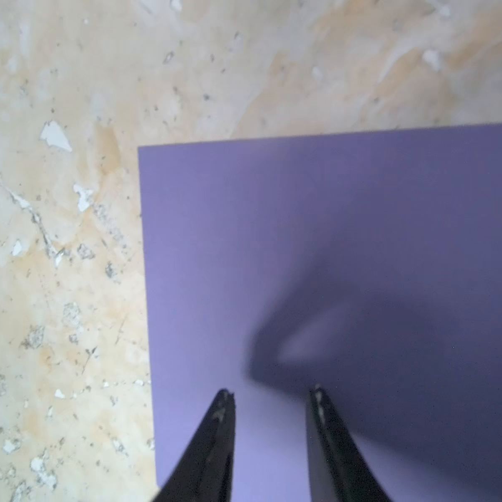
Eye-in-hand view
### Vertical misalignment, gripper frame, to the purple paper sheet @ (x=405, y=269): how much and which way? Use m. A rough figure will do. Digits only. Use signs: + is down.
-0.05

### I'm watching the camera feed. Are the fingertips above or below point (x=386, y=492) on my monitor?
above

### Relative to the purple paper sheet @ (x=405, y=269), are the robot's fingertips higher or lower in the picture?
lower

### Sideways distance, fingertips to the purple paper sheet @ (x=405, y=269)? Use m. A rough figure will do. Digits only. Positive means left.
-0.04

